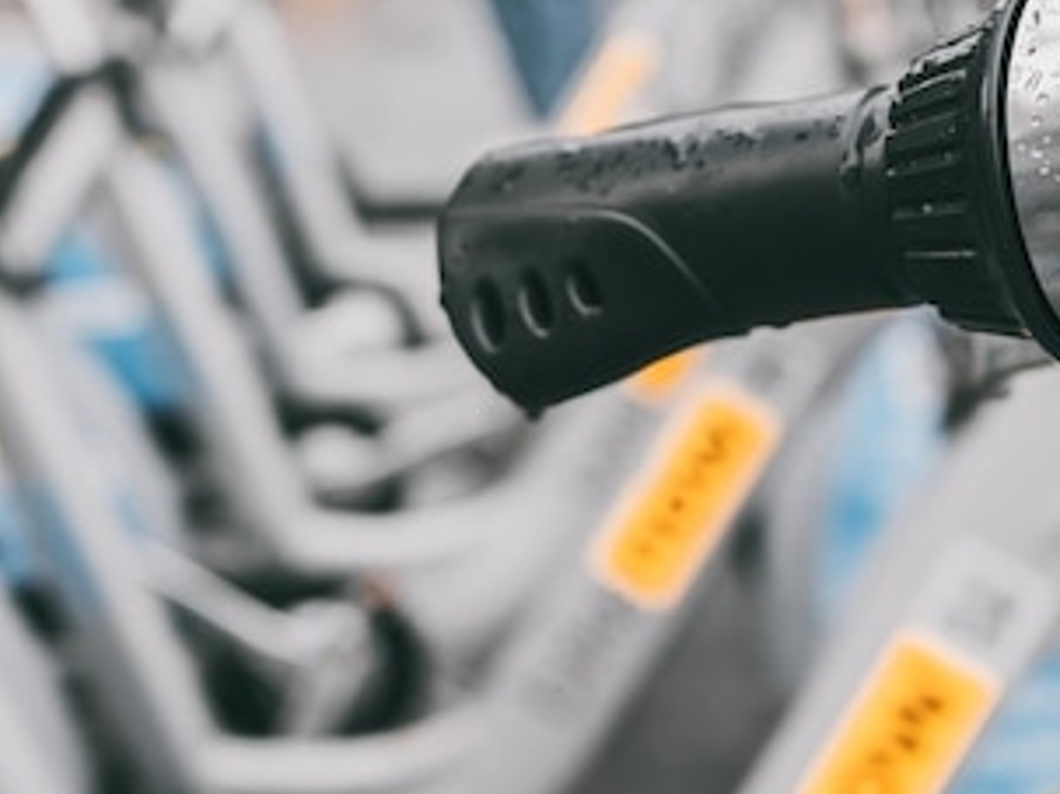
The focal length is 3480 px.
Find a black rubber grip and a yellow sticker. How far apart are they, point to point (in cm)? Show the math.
Black rubber grip: pixel (666, 239), depth ≈ 65.0 cm
Yellow sticker: pixel (876, 781), depth ≈ 100.6 cm
Gap across the image ≈ 15.9 cm
Depth gap = 100.6 - 65.0 = 35.6 cm
Total distance = √(gap across the image² + depth gap²) = √(15.9² + 35.6²) = 39.0 cm
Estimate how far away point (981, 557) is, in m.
0.990
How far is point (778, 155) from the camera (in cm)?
64.4
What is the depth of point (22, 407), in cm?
133.0
